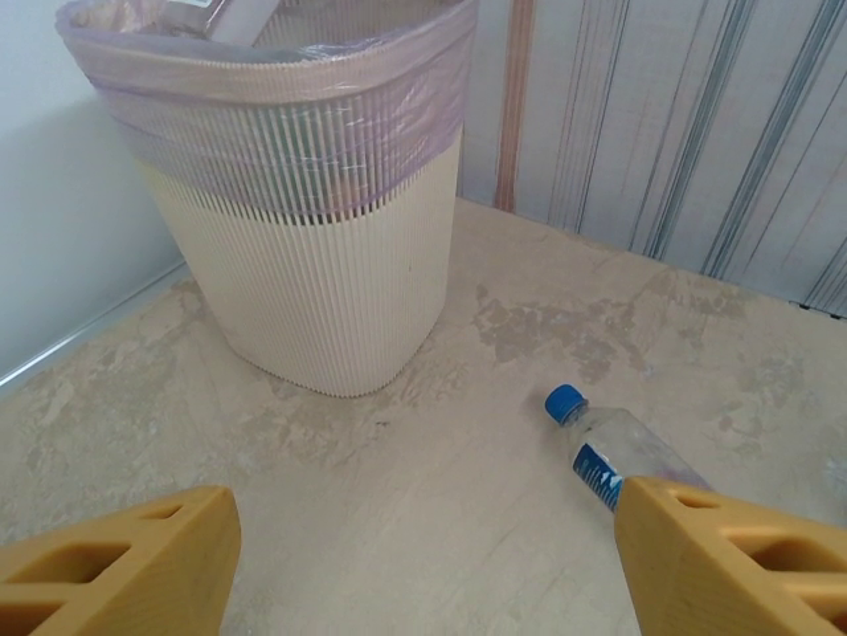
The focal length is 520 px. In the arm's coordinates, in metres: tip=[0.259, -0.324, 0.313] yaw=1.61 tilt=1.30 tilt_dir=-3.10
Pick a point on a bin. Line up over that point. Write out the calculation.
Bin: at (318, 278)
Spot straight below the gripper: below the picture
Gap right in the picture ≈ -0.078 m
Gap up in the picture ≈ 0.246 m
Picture right, in the arm's axes = (cos(yaw), sin(yaw)) = (cos(1.61), sin(1.61)) = (-0.039, 0.999)
Picture up, in the arm's axes = (-sin(yaw), cos(yaw)) = (-0.999, -0.039)
Move = gap right × picture right + gap up × picture up = -0.078 × (-0.039, 0.999) + 0.246 × (-0.999, -0.039) = (-0.243, -0.088) m
Goal = tip + move = (0.259, -0.324) + (-0.243, -0.088) = (0.016, -0.412) m
Distance to move = √((-0.243)² + (-0.088)²) = 0.258 m
Lined up already (within 0.02 m)? 0.258 ≥ 0.02, so no
